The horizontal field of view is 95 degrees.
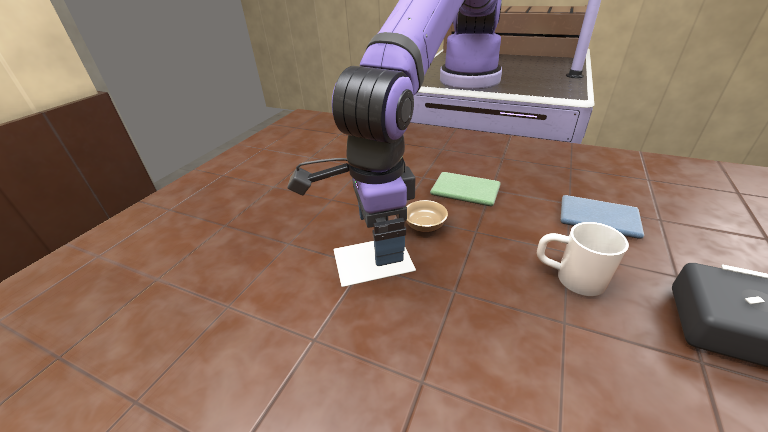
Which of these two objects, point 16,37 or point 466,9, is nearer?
point 466,9

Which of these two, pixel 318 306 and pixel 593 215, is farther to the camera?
pixel 593 215

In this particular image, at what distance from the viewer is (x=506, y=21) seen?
1.309 meters

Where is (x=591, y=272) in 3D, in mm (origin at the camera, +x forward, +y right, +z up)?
(480, 281, -76)

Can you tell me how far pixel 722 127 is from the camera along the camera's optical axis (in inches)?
93.40

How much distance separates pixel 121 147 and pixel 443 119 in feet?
3.772

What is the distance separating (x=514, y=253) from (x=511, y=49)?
1.070 m

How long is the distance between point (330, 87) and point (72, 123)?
251.4 cm

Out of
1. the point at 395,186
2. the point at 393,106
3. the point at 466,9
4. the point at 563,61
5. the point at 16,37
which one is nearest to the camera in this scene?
the point at 393,106

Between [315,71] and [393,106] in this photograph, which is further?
[315,71]

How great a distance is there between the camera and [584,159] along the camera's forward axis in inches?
32.83

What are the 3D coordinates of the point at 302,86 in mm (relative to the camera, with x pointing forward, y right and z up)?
(3537, -813, 1291)

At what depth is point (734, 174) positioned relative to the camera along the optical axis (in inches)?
29.70

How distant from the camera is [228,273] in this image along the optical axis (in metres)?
0.579

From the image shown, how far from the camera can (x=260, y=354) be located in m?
0.457

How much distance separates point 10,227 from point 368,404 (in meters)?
1.275

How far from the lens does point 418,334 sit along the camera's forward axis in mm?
471

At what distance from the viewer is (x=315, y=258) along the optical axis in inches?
23.58

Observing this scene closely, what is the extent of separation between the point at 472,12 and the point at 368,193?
28.86 inches

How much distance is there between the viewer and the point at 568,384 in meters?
0.410

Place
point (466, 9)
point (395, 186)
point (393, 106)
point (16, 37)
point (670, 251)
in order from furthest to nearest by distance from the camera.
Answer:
point (16, 37) > point (466, 9) > point (670, 251) > point (395, 186) > point (393, 106)

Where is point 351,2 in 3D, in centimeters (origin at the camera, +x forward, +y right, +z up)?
(289.0, -26.5, 173.9)

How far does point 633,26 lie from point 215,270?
2.833 m
